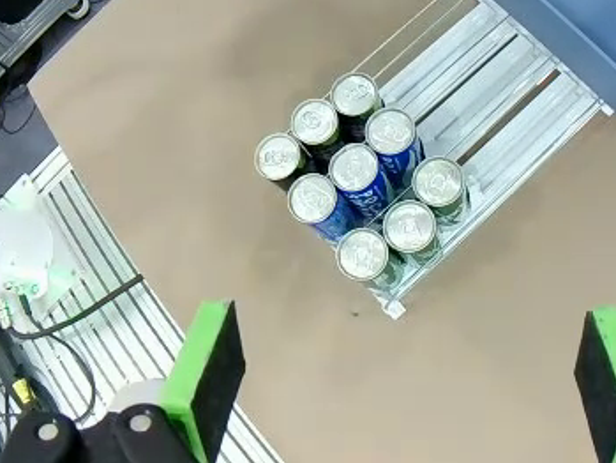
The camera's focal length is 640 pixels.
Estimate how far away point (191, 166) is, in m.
0.825
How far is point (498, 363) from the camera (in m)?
0.694
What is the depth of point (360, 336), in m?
0.726
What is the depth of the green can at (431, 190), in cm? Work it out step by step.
Actual span ≈ 5.2 cm
Edges: (413, 190), (466, 190)
Span in the image = 466 - 413 = 53 px
Distance = focal length · actual span / span in the image = 640 · 5.2 / 53 = 62.8 cm
